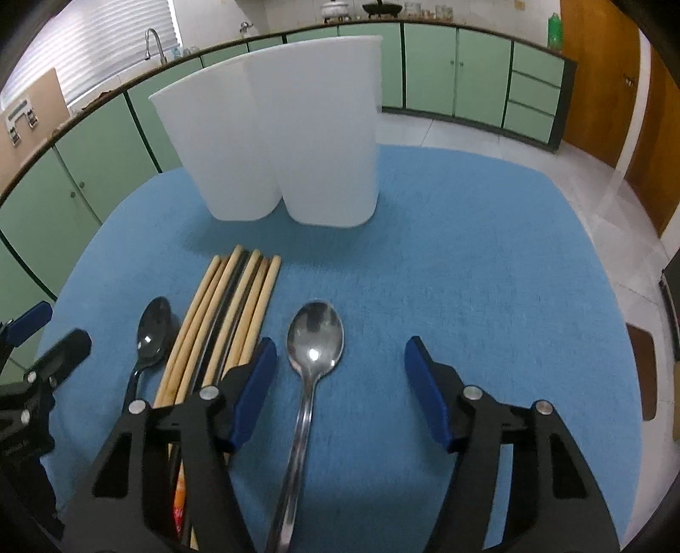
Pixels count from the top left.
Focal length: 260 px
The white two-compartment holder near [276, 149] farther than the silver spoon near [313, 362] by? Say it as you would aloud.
one inch
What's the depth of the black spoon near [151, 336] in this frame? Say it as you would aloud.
five inches
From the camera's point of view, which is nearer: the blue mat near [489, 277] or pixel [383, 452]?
pixel [383, 452]
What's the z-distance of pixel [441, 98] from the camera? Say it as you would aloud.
fifty-four inches
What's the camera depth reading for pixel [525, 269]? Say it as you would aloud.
six inches
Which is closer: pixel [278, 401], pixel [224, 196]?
pixel [278, 401]
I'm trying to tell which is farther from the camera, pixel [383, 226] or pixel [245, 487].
pixel [383, 226]
